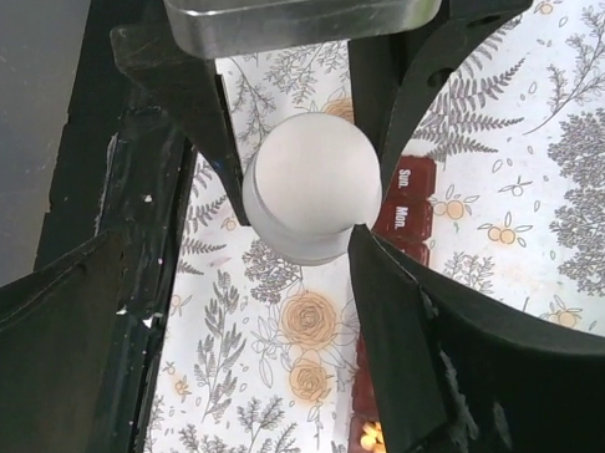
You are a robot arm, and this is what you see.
Any idea how wide the white bottle is? A rough figure will do. Say it as you would aloud.
five centimetres

